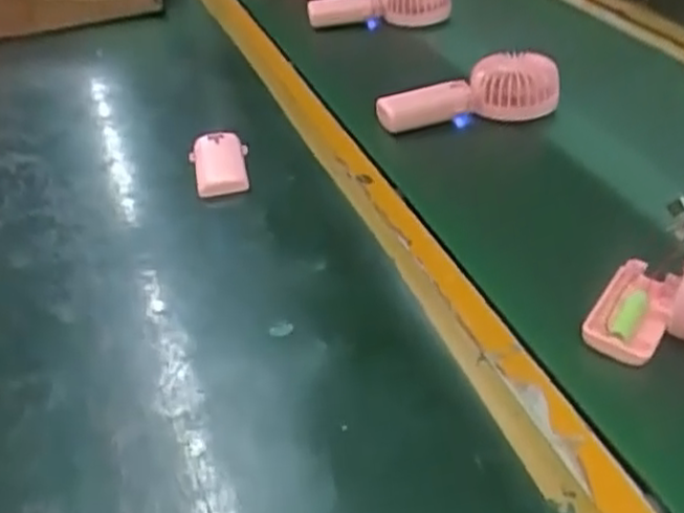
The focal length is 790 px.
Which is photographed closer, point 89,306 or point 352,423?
point 352,423

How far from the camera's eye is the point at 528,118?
77.8cm

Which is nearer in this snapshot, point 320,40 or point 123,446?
point 123,446

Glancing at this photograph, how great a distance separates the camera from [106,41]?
1.014 metres

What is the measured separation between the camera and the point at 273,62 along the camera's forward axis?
93.0 cm

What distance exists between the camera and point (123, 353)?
51.9cm

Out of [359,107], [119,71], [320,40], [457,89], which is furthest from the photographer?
[359,107]

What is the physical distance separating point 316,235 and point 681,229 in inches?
10.31

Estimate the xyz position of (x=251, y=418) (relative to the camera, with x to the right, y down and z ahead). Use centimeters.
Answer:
(-5.2, 9.4, 45.6)

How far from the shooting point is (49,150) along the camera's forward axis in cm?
76.5

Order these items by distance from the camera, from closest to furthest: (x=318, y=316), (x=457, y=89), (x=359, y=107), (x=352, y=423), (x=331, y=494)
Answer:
(x=331, y=494) → (x=352, y=423) → (x=318, y=316) → (x=457, y=89) → (x=359, y=107)

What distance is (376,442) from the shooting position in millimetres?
448

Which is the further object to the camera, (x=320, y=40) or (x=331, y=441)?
(x=320, y=40)

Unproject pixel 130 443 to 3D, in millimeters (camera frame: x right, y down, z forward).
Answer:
(-123, 109, 457)

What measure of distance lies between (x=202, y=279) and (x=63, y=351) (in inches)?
4.18

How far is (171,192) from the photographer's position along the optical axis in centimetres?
71.6

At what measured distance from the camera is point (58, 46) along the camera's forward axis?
3.381 feet

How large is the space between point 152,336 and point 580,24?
2.166 feet

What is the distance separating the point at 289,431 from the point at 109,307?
18.3 centimetres

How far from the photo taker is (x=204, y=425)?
46.0 centimetres

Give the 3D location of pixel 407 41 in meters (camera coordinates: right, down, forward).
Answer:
(0.088, -0.287, 1.065)

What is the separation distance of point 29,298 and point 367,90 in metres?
0.728

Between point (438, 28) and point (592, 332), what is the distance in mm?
655
